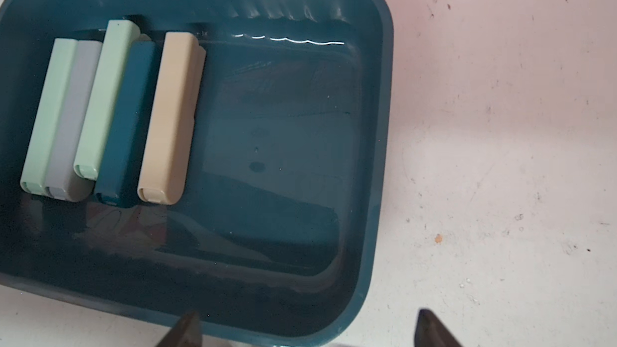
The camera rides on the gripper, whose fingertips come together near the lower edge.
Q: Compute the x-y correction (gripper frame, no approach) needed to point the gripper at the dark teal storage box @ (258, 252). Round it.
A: Left 2 inches, down 5 inches
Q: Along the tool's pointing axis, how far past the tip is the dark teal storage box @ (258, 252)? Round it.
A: 6 inches
